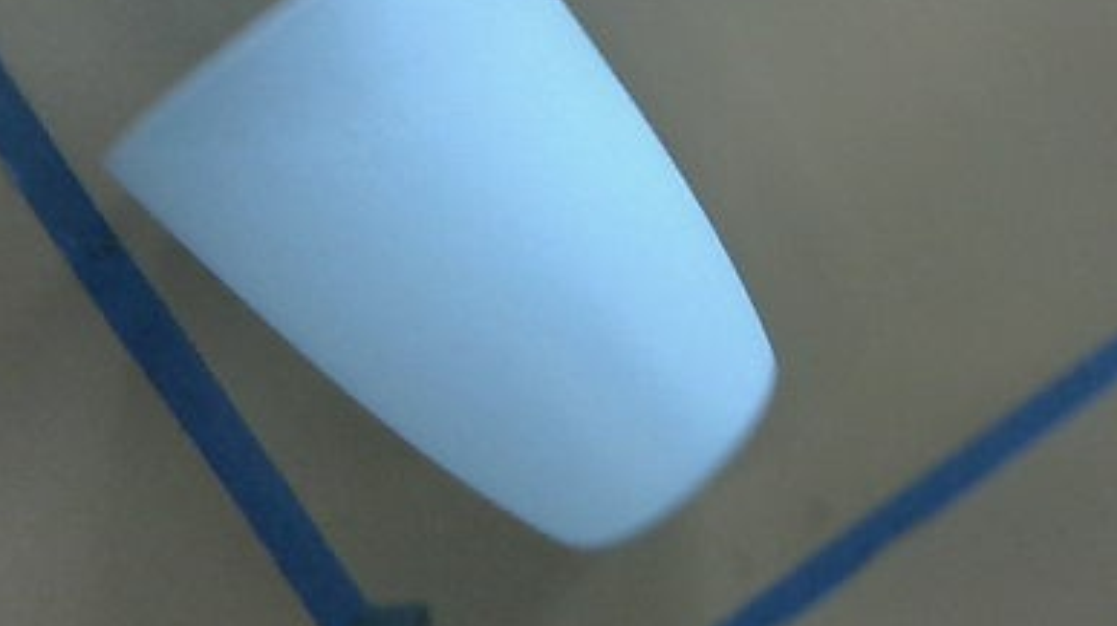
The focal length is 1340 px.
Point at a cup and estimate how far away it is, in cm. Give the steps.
Position in the image: (411, 162)
Opposite edges: (278, 7), (659, 514)
Apparent size = √((659 - 278)² + (514 - 7)²) = 634 px
Real size ≈ 10.5 cm
Depth = focal length × real size / apparent size = 1340 × 10.5 / 634 = 22.2 cm
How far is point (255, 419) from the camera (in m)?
0.262
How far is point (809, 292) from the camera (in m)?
0.295
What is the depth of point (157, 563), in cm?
25.5
